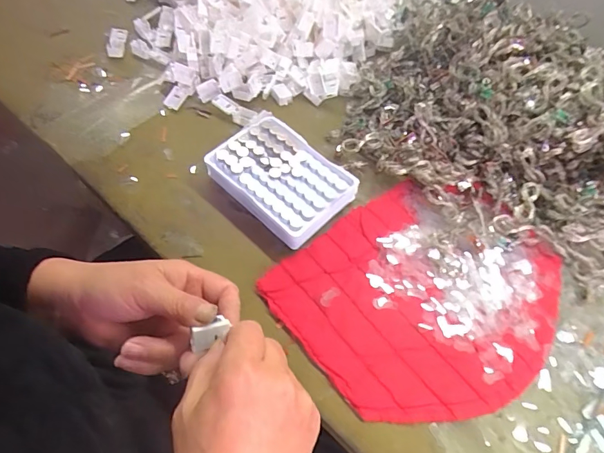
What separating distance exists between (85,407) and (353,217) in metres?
0.288

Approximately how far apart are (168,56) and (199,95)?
0.070m

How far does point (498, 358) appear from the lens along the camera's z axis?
1.191 feet

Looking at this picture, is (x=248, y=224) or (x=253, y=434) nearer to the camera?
(x=253, y=434)

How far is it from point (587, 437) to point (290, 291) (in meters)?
0.271

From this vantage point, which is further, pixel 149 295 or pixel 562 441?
pixel 562 441

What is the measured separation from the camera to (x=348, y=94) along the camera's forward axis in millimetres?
534

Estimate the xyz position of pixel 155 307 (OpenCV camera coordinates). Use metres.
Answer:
(-0.101, 0.056, 0.289)

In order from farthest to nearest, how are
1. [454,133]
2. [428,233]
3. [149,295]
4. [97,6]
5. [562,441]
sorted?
1. [97,6]
2. [454,133]
3. [428,233]
4. [562,441]
5. [149,295]

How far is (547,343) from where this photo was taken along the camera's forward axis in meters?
0.379

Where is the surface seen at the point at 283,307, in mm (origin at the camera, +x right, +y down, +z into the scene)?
(-16, 73, 375)

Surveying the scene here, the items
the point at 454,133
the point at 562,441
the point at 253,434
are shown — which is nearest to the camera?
the point at 253,434

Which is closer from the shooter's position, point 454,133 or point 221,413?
point 221,413

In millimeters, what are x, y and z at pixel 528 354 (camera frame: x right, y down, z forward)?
(201, 114, 371)

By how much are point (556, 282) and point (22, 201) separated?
58.82 inches

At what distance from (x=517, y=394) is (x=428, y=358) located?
79 millimetres

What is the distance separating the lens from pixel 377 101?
51.5cm

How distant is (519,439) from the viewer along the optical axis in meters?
0.336

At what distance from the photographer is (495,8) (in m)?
0.488

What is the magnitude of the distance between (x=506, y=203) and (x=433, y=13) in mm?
273

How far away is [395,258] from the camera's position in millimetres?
410

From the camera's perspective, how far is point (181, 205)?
16.86 inches

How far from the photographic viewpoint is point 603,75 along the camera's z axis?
1.436ft
